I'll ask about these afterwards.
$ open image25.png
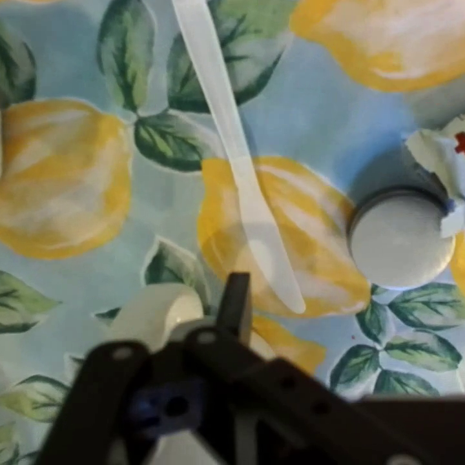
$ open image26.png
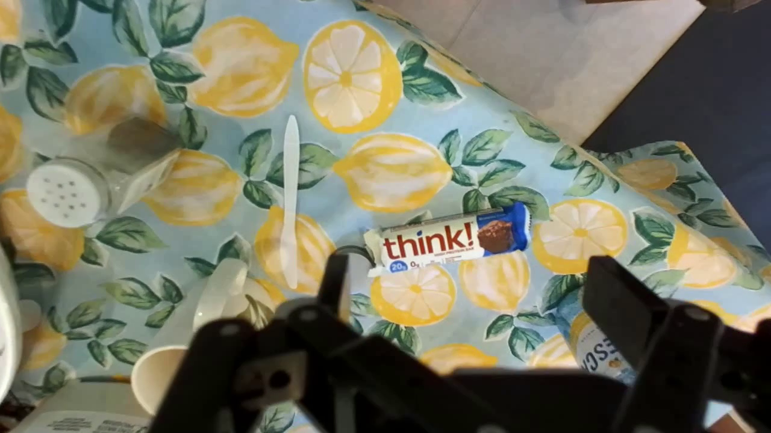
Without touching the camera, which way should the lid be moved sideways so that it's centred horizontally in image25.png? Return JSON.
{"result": "left"}

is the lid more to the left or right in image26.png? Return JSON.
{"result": "left"}

